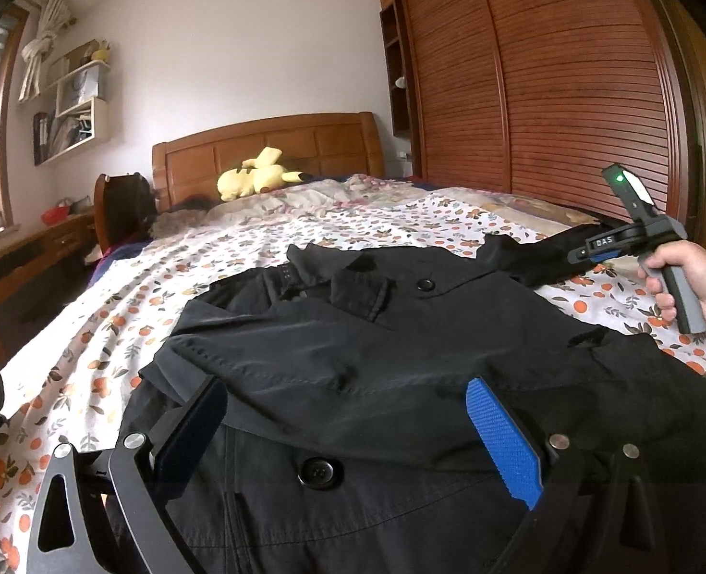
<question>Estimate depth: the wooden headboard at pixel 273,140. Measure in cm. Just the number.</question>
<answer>161</answer>
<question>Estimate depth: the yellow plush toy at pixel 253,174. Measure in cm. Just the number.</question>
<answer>147</answer>
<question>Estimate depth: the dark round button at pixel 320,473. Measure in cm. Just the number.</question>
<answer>15</answer>
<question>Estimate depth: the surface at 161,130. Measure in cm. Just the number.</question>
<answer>140</answer>
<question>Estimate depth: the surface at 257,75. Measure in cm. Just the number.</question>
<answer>147</answer>
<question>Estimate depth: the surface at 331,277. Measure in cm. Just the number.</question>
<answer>43</answer>
